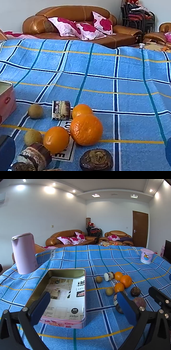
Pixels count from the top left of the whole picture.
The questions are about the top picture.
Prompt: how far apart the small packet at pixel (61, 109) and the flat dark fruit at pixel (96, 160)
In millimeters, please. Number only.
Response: 116

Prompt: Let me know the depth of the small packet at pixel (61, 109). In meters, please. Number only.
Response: 0.298

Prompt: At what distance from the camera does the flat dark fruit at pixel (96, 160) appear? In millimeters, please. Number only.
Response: 210

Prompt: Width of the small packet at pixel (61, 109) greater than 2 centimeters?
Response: Yep.

